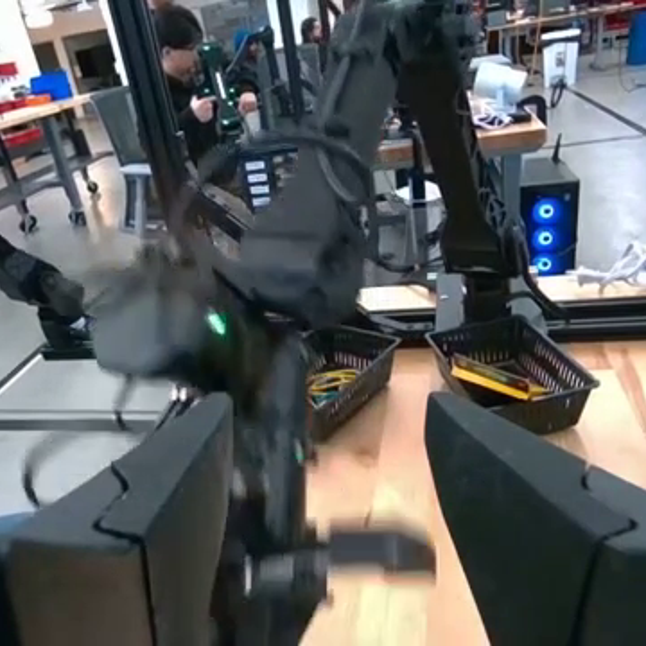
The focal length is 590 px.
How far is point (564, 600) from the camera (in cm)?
6.5
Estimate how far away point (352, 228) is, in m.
0.357
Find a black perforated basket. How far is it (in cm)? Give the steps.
Position in the image: (505, 343)
Endpoints: (444, 330), (584, 406)
Apparent span = sqrt((584 - 444)**2 + (406 - 330)**2) = 159 px
Real span ~ 16.9 cm
Depth = focal length * real span / apparent span = 590 * 16.9 / 159 = 62.7 cm
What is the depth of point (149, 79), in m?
0.665
